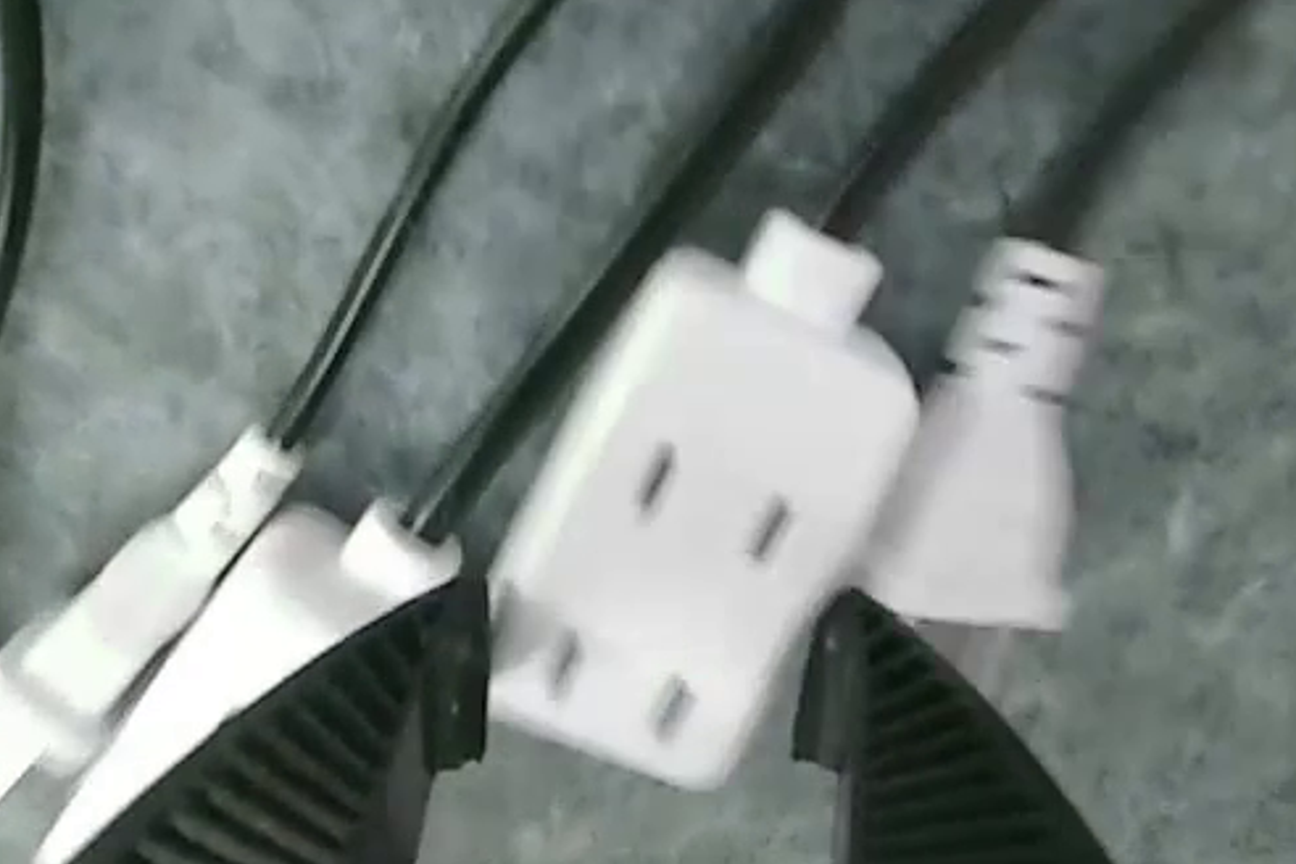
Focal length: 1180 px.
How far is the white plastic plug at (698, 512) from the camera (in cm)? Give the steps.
Real size ≈ 5.7 cm
Endpoints: (577, 749), (837, 242)
Size in pixels = √((837 − 577)² + (749 − 242)²) = 570 px
Distance = focal length × real size ÷ size in pixels = 1180 × 5.7 ÷ 570 = 11.8 cm
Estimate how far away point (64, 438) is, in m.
0.134
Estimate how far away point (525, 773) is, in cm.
14.9
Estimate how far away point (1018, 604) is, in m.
0.126
